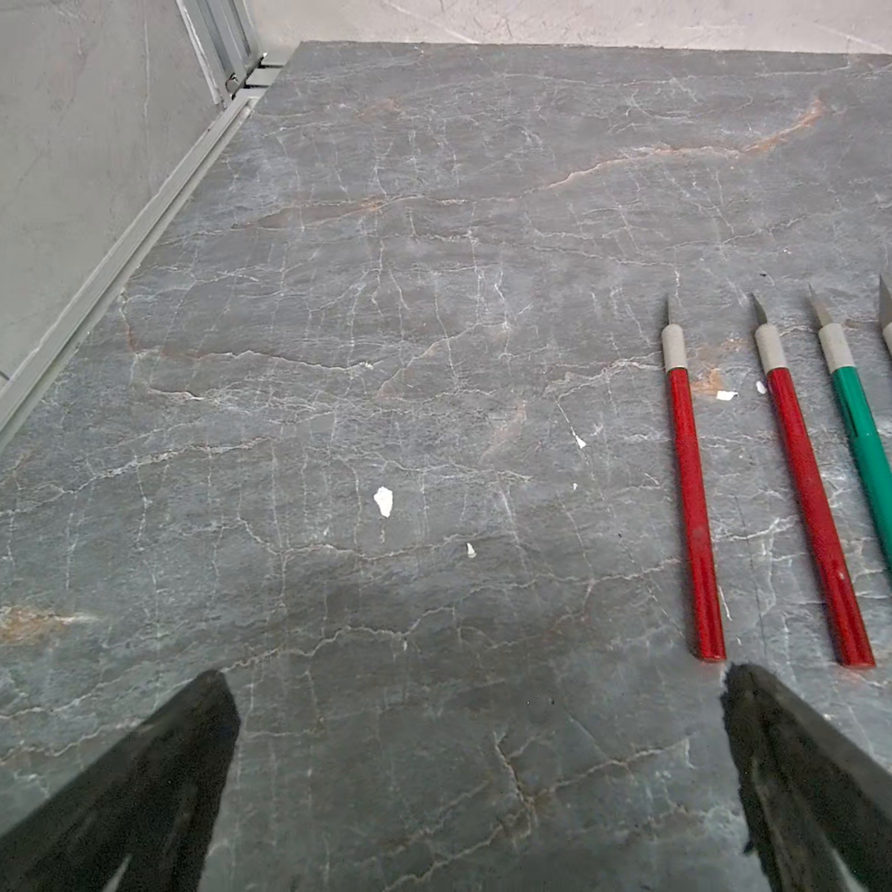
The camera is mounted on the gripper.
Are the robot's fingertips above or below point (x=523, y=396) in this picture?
below
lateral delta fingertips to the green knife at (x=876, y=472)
12.7 centimetres to the right
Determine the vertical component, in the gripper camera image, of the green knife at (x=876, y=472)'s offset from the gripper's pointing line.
0.3 centimetres up
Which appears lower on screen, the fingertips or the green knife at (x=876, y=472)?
the fingertips
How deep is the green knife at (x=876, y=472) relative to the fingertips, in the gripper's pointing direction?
approx. 7.5 centimetres
